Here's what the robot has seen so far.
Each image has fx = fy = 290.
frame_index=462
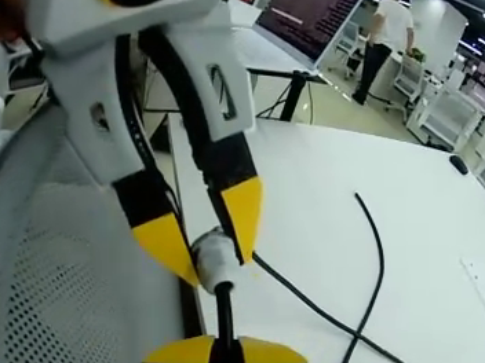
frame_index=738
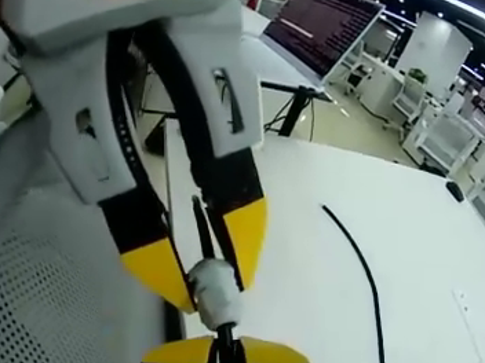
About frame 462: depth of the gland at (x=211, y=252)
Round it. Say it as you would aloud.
six inches
